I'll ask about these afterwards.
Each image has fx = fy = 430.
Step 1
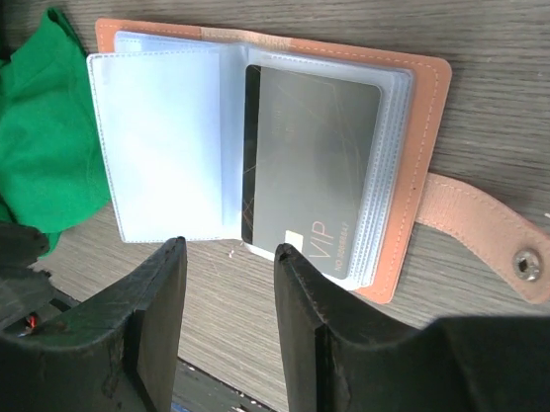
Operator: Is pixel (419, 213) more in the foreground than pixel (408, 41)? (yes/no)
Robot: No
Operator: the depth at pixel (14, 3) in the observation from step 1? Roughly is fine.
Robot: The camera is 24 centimetres from pixel (14, 3) in the observation from step 1.
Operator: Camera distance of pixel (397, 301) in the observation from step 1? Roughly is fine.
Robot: The depth is 20 centimetres.
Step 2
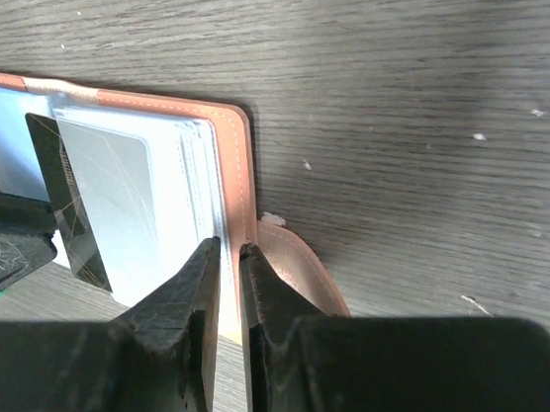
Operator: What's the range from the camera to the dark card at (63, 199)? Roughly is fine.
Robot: Maybe 17 centimetres.
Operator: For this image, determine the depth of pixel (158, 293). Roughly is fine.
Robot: Roughly 9 centimetres.
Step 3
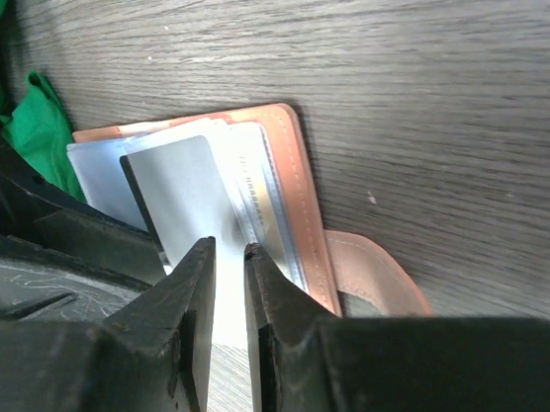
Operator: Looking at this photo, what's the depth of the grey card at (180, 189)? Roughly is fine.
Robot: Around 16 centimetres.
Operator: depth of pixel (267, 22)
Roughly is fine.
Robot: Around 12 centimetres.
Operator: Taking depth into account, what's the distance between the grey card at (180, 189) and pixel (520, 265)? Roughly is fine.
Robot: approx 11 centimetres
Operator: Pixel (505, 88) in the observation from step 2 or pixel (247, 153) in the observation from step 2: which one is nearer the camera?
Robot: Pixel (505, 88) in the observation from step 2 is closer.
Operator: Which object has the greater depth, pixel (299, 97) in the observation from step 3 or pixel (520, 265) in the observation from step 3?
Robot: Pixel (299, 97) in the observation from step 3 is the farther one.
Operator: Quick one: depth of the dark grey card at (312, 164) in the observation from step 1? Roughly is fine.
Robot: Close to 18 centimetres.
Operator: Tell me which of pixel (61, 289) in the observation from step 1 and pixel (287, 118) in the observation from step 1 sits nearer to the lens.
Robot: Pixel (287, 118) in the observation from step 1.
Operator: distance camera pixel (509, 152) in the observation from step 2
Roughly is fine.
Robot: 10 centimetres or so.
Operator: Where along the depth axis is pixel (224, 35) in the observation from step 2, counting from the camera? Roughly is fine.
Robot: I'd estimate 12 centimetres.
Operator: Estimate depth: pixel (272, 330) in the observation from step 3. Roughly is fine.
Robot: It's 7 centimetres away.
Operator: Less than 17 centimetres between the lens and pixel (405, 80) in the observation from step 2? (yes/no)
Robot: Yes
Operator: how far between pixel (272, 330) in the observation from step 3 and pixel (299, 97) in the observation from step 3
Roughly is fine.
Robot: Close to 7 centimetres.
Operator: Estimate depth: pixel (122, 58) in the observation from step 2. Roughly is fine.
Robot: Its depth is about 14 centimetres.
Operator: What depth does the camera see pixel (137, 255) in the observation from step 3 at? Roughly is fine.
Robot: Approximately 19 centimetres.
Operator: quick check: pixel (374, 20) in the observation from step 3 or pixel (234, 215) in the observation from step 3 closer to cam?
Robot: pixel (374, 20) in the observation from step 3
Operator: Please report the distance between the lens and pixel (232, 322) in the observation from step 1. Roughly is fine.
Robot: Depth: 27 centimetres.
